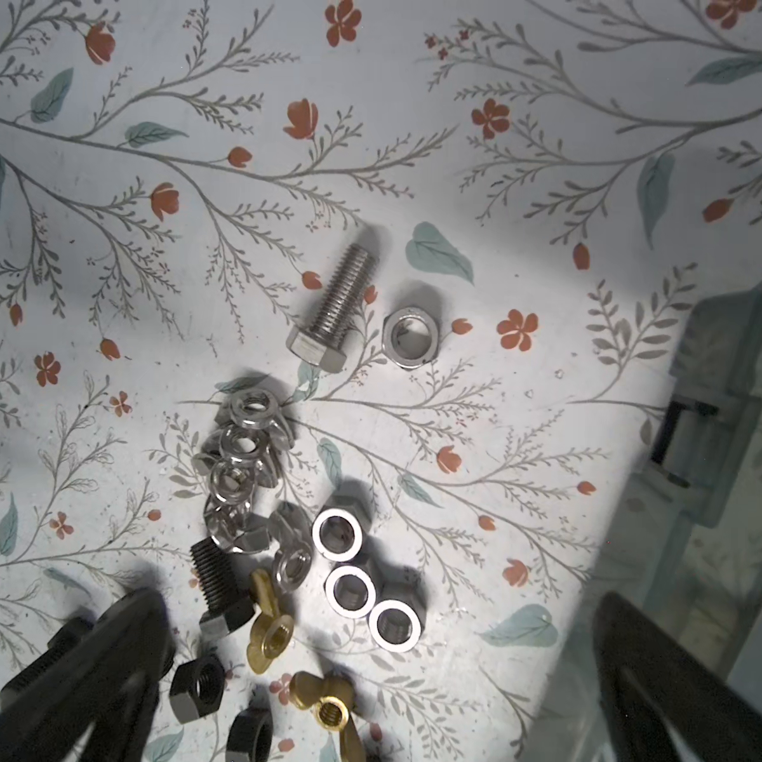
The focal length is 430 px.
To point right at the silver nut seen at (409,337), I need to shift 1.4 cm right and 1.5 cm up.
Relative to my fingers, the threaded silver hex bolt seen at (338,297) is on my left.
The threaded silver hex bolt seen at (338,297) lies ahead of the gripper tips, along the gripper axis, by 11.0 cm.
The vertical component of the threaded silver hex bolt seen at (338,297)'s offset from the gripper axis, in the wrist image, is 3.3 cm up.
